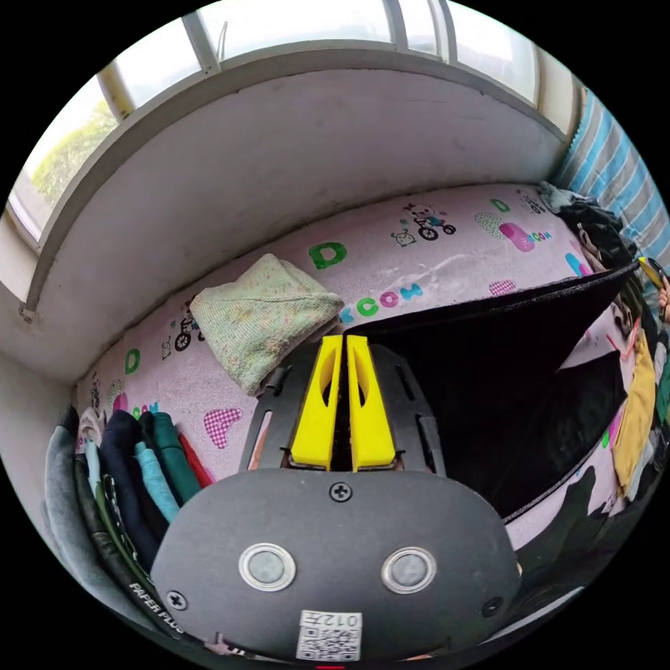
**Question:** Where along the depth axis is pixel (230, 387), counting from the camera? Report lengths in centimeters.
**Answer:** around 44.4 centimeters

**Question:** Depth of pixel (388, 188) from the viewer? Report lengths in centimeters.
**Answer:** around 60.2 centimeters

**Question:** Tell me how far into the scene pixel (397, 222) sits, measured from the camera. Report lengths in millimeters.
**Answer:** around 578 millimeters

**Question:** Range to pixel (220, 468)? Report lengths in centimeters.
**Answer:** around 37.0 centimeters

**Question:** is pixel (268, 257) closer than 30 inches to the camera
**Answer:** yep

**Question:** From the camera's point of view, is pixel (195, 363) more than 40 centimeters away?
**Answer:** yep

